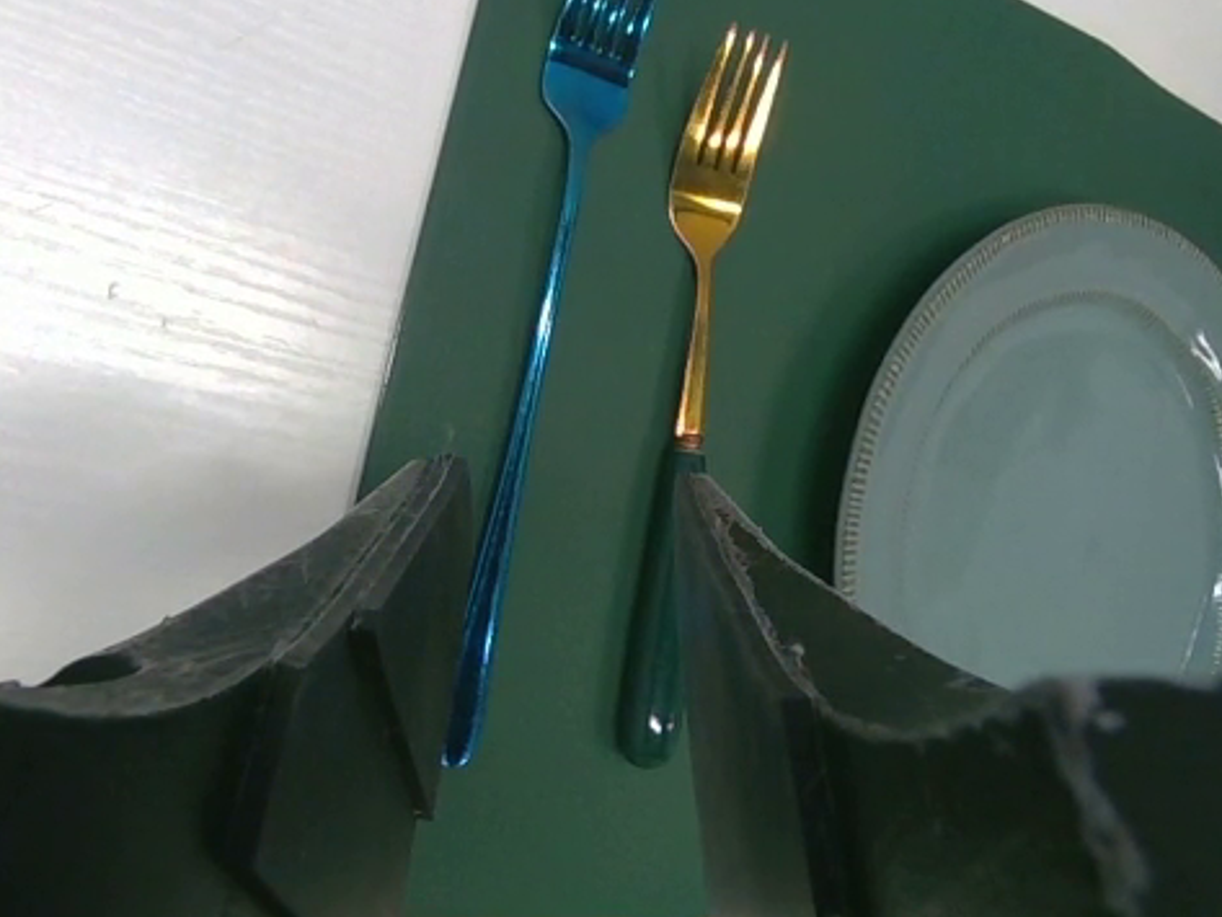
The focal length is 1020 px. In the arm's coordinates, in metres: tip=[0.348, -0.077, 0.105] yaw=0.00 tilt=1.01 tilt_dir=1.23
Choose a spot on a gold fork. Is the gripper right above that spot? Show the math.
Gold fork: pixel (722, 145)
Where the gripper would land: (391, 457)
Gap right in the image: about 0.088 m
Gap up in the image: about 0.083 m
Image right, in the arm's axes = (cos(yaw), sin(yaw)) = (cos(0.00), sin(0.00)) = (1.000, 0.000)
Image up, in the arm's axes = (-sin(yaw), cos(yaw)) = (0.000, 1.000)
Move = gap right * image right + gap up * image up = 0.088 * (1.000, 0.000) + 0.083 * (0.000, 1.000) = (0.088, 0.083) m
Goal = tip + move = (0.348, -0.077) + (0.088, 0.083) = (0.436, 0.006) m
Length of the move = sqrt(0.088^2 + 0.083^2) = 0.121 m
Lined up (within 0.02 m)? 0.121 >= 0.02, so no
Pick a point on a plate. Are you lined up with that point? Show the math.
Plate: pixel (1070, 484)
Where the gripper would land: (391, 457)
Gap right in the image: about 0.228 m
Gap up in the image: about -0.012 m
Image right, in the arm's axes = (cos(yaw), sin(yaw)) = (cos(0.00), sin(0.00)) = (1.000, 0.000)
Image up, in the arm's axes = (-sin(yaw), cos(yaw)) = (0.000, 1.000)
Move = gap right * image right + gap up * image up = 0.228 * (1.000, 0.000) + (-0.012) * (0.000, 1.000) = (0.228, -0.012) m
Goal = tip + move = (0.348, -0.077) + (0.228, -0.012) = (0.576, -0.089) m
Length of the move = sqrt(0.228^2 + (-0.012)^2) = 0.228 m
Lined up (within 0.02 m)? 0.228 >= 0.02, so no
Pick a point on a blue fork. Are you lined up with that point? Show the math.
Blue fork: pixel (605, 16)
Where the gripper would land: (391, 457)
Gap right in the image: about 0.051 m
Gap up in the image: about 0.111 m
Image right, in the arm's axes = (cos(yaw), sin(yaw)) = (cos(0.00), sin(0.00)) = (1.000, 0.000)
Image up, in the arm's axes = (-sin(yaw), cos(yaw)) = (0.000, 1.000)
Move = gap right * image right + gap up * image up = 0.051 * (1.000, 0.000) + 0.111 * (0.000, 1.000) = (0.051, 0.111) m
Goal = tip + move = (0.348, -0.077) + (0.051, 0.111) = (0.399, 0.034) m
Length of the move = sqrt(0.051^2 + 0.111^2) = 0.122 m
Lined up (within 0.02 m)? 0.122 >= 0.02, so no
